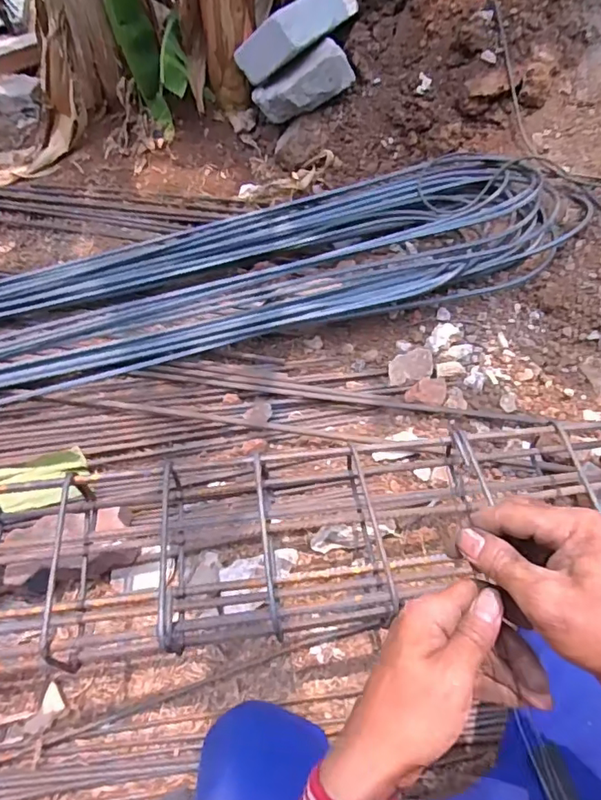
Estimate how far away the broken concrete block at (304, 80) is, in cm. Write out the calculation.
Endpoints: (263, 115), (346, 56)
True span ≈ 27.6 cm
Apparent span = √((346 − 263)² + (115 − 56)²) = 102 px
Focal length ≈ 530 px
Distance = focal length × true span ÷ apparent span = 530 × 27.6 ÷ 102 = 143.4 cm
